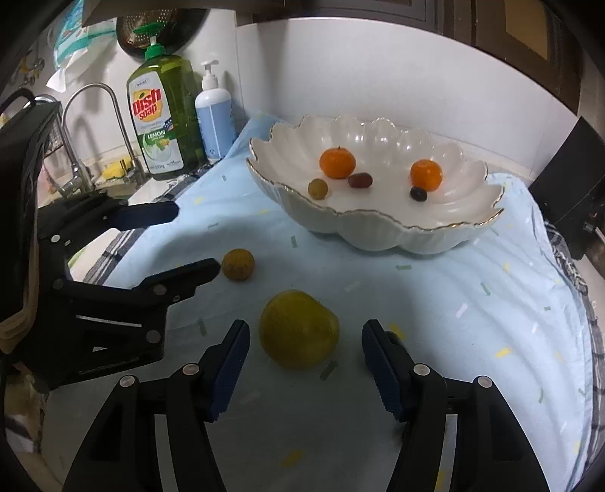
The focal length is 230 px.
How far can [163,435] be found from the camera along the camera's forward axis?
0.099 meters

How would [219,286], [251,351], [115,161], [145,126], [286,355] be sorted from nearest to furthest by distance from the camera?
[286,355]
[251,351]
[219,286]
[145,126]
[115,161]

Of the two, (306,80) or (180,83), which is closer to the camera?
(180,83)

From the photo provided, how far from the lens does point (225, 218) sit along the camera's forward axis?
240 millimetres

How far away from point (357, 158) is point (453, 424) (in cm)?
33.5

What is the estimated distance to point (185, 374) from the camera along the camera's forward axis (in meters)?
0.069

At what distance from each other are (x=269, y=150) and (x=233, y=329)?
218 millimetres

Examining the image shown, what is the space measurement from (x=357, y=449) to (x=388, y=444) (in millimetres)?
19

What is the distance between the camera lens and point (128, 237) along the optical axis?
0.233 m

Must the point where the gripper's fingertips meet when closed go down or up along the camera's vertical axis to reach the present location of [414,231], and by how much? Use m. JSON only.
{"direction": "up", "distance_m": 0.056}

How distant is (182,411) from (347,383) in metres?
0.105

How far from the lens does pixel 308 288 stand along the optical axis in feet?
0.594

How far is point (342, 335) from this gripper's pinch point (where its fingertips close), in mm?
38

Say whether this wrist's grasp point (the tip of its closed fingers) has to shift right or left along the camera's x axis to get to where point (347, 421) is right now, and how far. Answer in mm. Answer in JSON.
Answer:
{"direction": "right", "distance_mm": 24}

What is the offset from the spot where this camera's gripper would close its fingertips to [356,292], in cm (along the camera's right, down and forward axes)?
(3.8, -1.2, 4.8)

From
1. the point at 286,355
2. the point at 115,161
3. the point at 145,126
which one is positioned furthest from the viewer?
the point at 115,161

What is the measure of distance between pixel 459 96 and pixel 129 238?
20.98 inches

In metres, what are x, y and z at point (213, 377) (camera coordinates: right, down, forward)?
(-0.033, 0.042, 0.072)

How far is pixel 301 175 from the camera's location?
0.922ft

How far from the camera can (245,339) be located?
11.1 centimetres

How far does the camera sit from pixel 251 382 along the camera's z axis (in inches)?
5.21

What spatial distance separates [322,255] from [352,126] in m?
0.240

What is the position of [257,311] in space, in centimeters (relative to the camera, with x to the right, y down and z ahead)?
(-3.6, 3.8, 16.9)

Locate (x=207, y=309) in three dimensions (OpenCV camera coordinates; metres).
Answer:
(-0.077, 0.038, 0.169)

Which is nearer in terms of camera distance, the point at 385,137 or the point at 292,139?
the point at 292,139

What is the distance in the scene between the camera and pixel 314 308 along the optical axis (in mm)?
124

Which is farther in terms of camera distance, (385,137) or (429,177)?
(385,137)
